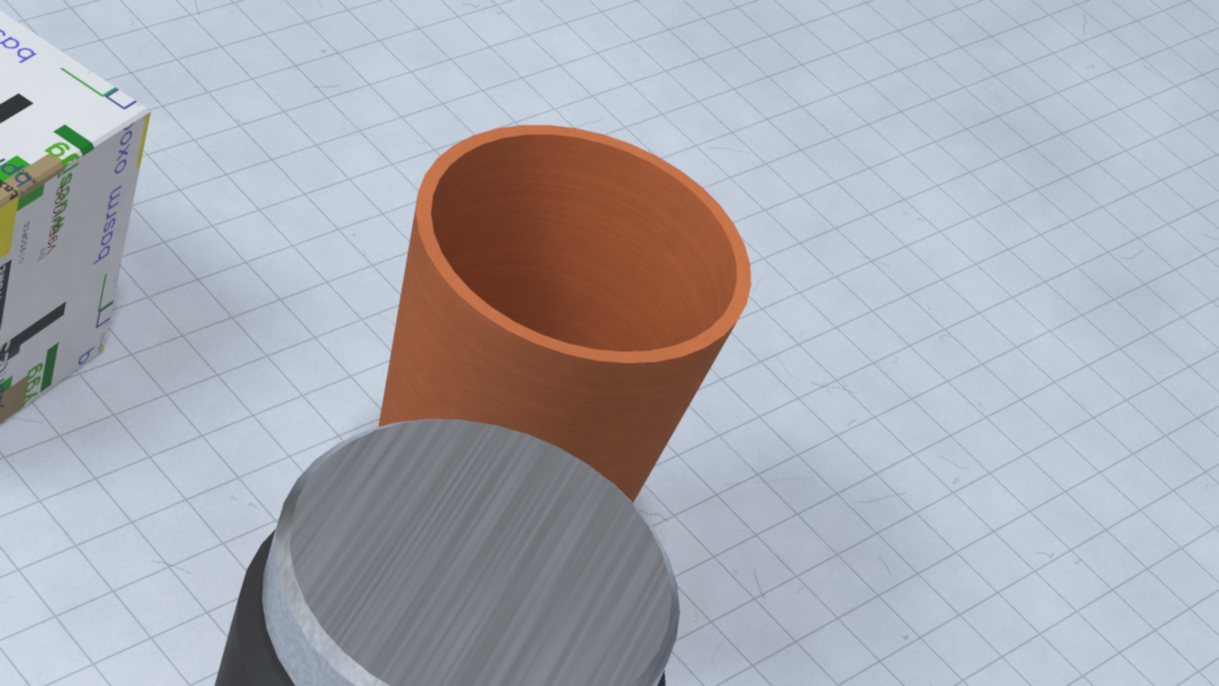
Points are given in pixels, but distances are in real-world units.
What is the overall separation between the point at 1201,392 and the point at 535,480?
0.333 metres

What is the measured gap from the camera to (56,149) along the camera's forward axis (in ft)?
1.789

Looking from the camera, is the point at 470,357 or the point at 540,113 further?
the point at 540,113

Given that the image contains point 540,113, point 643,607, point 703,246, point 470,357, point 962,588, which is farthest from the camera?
point 540,113

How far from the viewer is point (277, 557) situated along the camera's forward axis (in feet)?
1.332

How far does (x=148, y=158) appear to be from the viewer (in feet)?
2.184

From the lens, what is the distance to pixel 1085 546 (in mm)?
657

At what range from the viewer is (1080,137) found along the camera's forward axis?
30.98 inches

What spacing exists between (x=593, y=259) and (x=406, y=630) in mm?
168

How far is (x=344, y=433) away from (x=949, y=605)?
0.151 metres

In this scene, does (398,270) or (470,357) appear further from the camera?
(398,270)

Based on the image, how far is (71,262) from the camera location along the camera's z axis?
0.572m

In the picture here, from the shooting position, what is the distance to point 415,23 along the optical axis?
737mm

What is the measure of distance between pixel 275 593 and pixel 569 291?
0.552 ft

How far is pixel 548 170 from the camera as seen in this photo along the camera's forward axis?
1.773ft

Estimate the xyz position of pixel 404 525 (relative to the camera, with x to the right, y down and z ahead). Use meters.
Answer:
(-0.033, 0.029, 0.416)

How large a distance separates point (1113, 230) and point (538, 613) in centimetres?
38.9

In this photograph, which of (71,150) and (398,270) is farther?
(398,270)

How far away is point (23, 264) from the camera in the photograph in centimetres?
55.2

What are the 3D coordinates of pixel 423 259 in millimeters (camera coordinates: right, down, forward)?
(-36, -16, 501)

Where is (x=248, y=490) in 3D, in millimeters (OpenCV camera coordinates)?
(-82, 34, 594)

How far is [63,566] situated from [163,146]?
145 millimetres

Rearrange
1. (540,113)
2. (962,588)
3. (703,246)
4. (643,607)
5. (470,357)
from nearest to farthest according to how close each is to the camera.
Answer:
(643,607) → (470,357) → (703,246) → (962,588) → (540,113)
